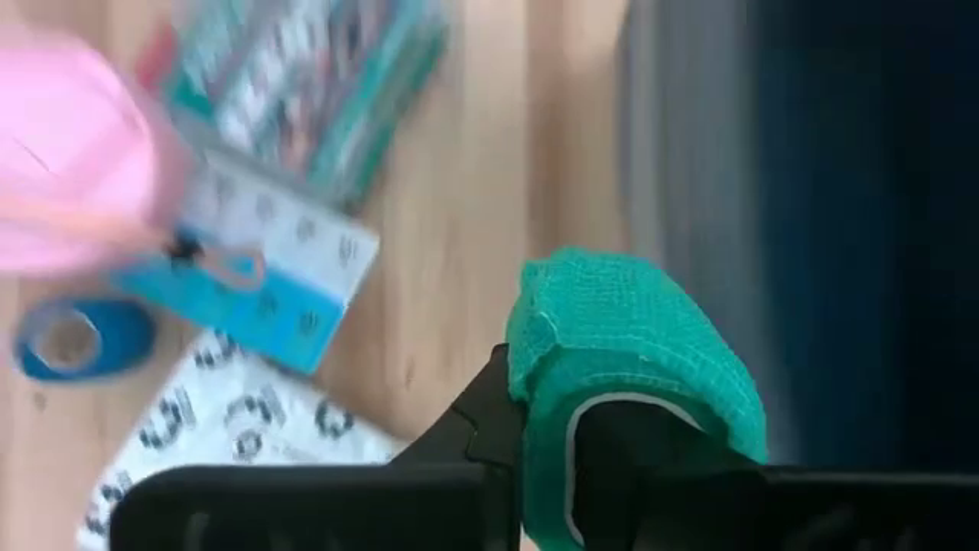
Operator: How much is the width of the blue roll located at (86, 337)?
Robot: 0.041 m
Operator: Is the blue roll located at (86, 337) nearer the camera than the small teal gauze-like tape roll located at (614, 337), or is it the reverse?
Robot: the small teal gauze-like tape roll
